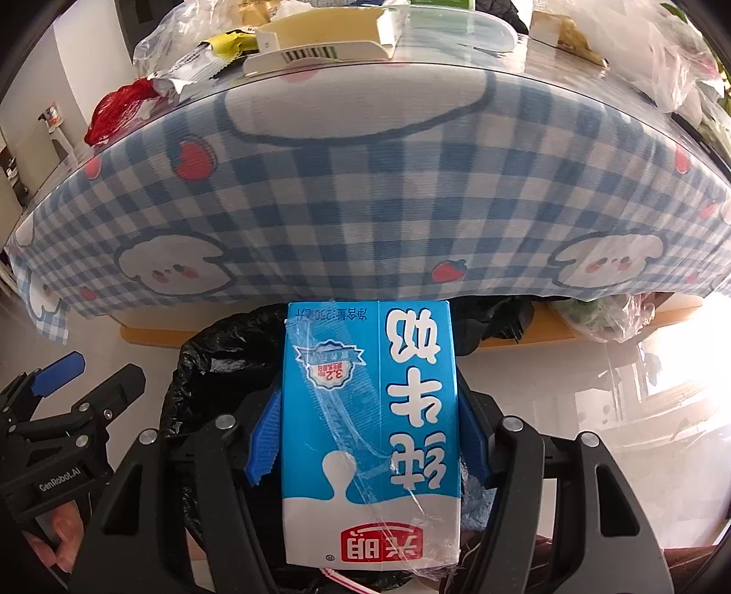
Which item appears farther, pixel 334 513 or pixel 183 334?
pixel 183 334

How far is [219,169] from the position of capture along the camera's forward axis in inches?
4.05

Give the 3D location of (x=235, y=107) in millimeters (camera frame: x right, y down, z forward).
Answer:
(-53, -73, 80)

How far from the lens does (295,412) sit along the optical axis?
90mm

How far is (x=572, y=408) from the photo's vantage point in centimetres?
39.9

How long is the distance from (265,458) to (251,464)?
0.01m

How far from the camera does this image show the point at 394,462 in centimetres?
8.3

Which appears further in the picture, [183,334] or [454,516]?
[183,334]

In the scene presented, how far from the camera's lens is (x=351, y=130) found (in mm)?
92

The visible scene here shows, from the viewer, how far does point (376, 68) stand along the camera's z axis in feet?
0.24

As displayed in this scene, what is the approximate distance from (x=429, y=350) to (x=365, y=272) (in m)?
0.08

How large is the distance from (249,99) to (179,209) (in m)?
0.07

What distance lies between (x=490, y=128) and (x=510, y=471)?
0.12m

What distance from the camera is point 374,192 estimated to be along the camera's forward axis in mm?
119

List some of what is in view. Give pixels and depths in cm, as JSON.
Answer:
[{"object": "milk carton", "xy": [370, 434], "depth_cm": 8.7}]

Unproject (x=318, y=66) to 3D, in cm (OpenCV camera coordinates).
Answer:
(-2.0, -8.4, 7.6)

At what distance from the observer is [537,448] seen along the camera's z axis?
0.197 ft

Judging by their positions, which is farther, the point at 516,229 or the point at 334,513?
the point at 516,229
